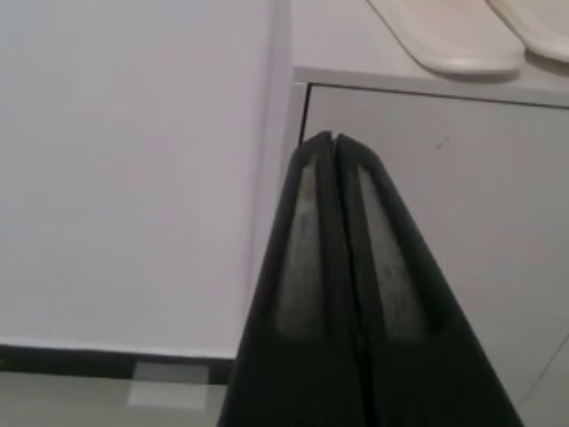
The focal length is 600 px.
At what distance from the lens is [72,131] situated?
73.9cm

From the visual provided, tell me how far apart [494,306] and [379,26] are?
26.5 cm

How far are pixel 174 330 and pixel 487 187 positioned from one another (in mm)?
696

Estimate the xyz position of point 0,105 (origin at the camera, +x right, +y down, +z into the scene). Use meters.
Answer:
(-0.341, -0.131, 0.713)

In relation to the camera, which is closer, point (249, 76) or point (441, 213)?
point (441, 213)

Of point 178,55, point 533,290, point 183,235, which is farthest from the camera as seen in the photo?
point 183,235

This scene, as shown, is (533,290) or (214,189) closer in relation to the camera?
(533,290)

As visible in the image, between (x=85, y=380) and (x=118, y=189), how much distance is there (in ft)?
1.41

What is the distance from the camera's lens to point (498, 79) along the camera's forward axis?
373 millimetres

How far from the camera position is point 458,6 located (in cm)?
41.6

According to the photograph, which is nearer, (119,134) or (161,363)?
(119,134)

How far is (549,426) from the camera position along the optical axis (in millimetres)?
670

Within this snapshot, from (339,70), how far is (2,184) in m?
0.59

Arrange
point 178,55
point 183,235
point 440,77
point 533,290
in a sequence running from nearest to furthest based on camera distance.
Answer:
1. point 440,77
2. point 533,290
3. point 178,55
4. point 183,235

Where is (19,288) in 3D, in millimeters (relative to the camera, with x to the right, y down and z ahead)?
(-405, 113, 922)

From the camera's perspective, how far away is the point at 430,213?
440 mm

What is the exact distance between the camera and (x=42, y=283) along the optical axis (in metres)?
0.92

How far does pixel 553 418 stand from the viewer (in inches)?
26.02

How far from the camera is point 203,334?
1013mm

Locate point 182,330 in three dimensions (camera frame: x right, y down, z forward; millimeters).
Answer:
(-170, 191, 1004)

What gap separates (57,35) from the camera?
2.165ft

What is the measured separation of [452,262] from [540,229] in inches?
2.78

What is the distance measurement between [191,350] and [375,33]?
0.76 meters
